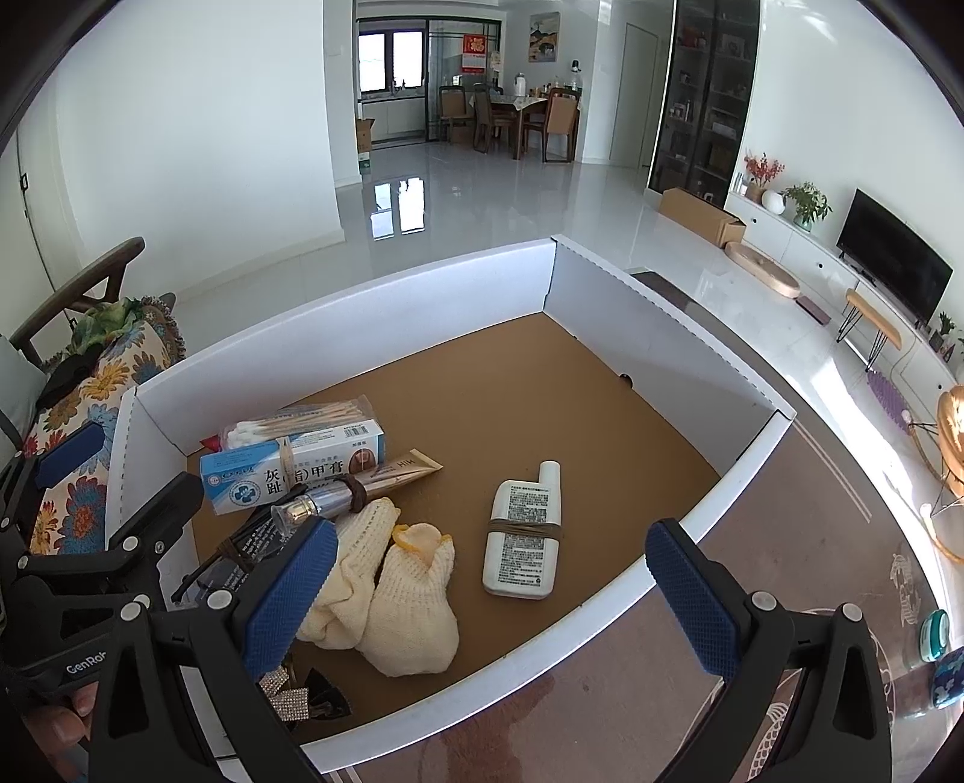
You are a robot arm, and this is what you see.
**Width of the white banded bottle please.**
Roughly 51 mm.

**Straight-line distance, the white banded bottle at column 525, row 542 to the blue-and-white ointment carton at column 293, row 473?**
Around 168 mm, point to point.

